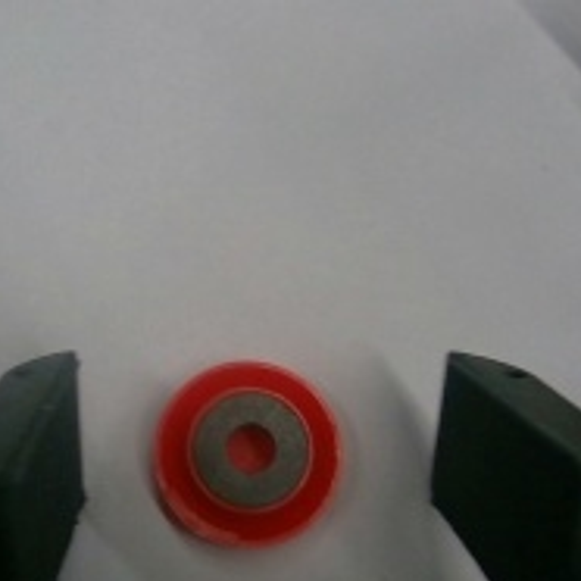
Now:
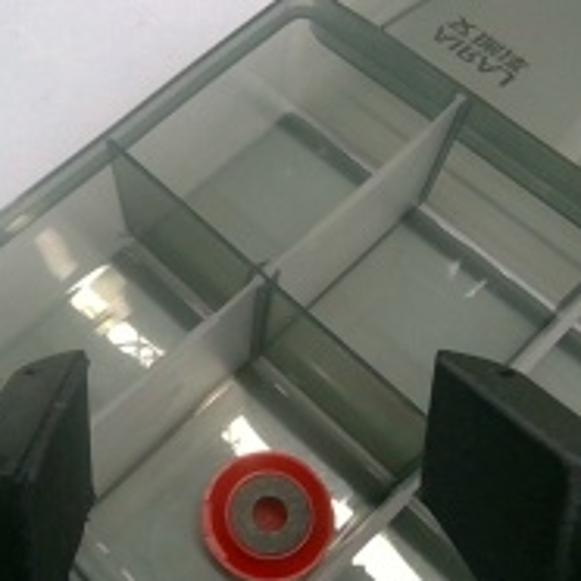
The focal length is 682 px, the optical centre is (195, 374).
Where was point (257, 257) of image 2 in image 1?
out of view
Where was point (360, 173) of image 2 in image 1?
out of view
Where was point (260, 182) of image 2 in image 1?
out of view
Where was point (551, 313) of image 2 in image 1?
out of view
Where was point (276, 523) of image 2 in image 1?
moved
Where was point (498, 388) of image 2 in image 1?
on the gripper
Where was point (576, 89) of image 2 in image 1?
out of view
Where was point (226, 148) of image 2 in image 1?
out of view
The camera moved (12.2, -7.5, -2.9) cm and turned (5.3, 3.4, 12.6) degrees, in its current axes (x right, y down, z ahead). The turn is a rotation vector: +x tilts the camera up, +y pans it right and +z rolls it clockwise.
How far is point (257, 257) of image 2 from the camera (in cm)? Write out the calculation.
Match in image 1: out of view, so can't triangulate
Estimated depth ≈ 18.3 cm
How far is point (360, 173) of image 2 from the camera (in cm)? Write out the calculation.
Match in image 1: out of view, so can't triangulate
Estimated depth ≈ 19.1 cm
